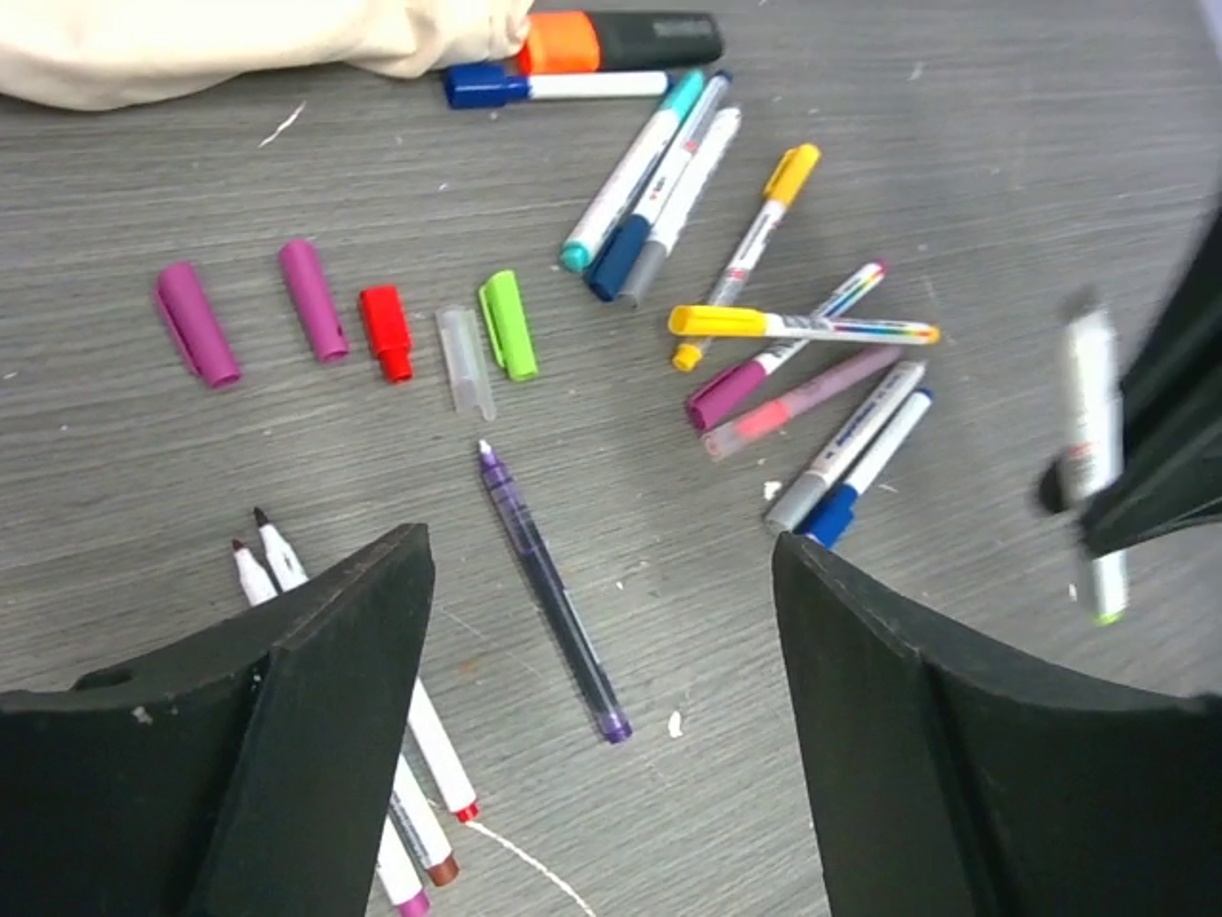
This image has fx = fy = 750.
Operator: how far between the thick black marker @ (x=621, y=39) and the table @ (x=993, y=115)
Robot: 25.0 cm
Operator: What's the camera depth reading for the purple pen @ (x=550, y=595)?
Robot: 27.1 cm
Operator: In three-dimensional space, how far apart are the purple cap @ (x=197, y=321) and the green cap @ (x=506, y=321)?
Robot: 10.4 cm
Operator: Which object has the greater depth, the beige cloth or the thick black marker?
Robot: The thick black marker
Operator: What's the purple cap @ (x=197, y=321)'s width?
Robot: 1.6 cm
